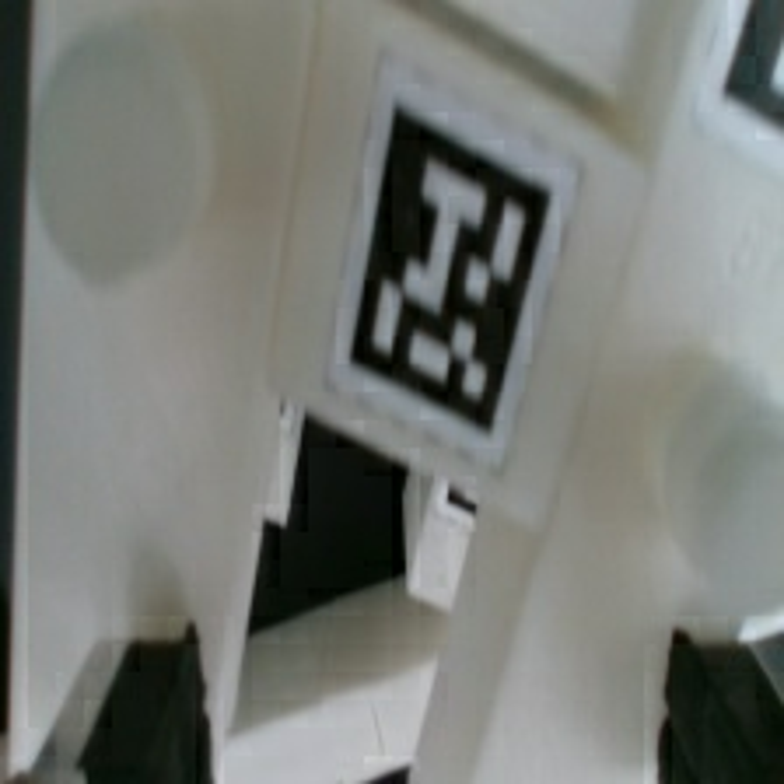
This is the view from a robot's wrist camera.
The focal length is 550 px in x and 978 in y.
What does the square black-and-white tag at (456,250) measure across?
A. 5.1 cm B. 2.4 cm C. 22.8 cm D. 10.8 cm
B
